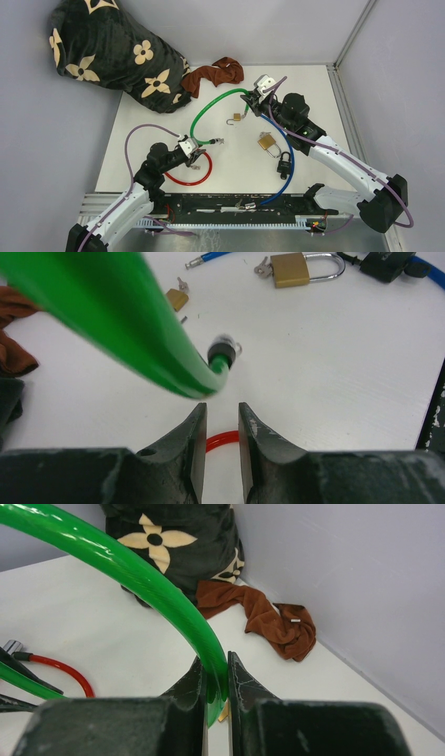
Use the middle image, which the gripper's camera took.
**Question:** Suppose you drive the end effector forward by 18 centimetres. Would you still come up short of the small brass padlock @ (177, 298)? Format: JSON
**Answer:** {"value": true}

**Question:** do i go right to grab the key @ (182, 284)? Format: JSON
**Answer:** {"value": false}

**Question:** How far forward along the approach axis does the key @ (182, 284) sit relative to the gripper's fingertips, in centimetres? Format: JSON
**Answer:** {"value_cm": 28.3}

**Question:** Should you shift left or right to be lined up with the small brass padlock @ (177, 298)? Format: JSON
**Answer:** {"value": "left"}

